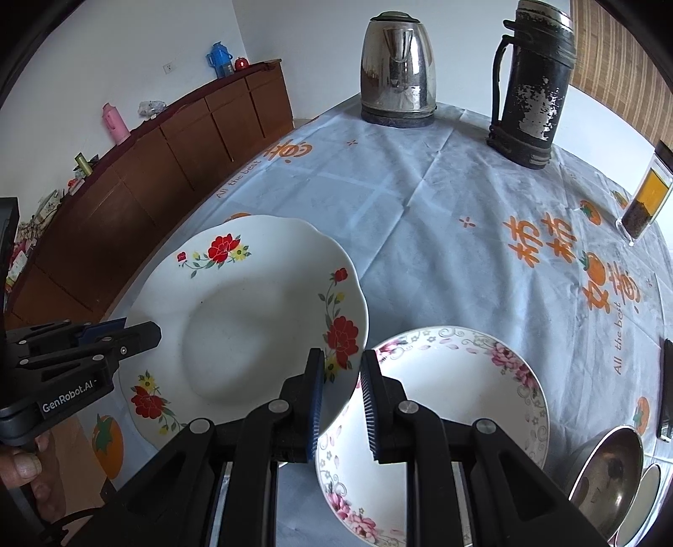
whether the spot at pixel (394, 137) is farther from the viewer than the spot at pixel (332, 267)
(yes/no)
yes
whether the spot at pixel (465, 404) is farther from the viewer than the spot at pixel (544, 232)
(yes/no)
no
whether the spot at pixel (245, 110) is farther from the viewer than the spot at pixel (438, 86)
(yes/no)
yes
